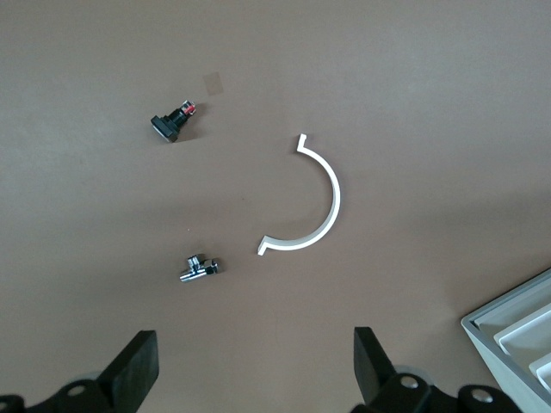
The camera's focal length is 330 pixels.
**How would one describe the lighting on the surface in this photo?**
The lighting is soft and fairly even, with faint shadows beside the objects.

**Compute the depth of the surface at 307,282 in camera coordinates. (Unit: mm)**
549 millimeters

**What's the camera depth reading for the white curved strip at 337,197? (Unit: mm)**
505 millimeters

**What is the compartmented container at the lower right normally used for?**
It is normally used for holding and sorting items.

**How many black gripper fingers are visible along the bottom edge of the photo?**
Two gripper fingers

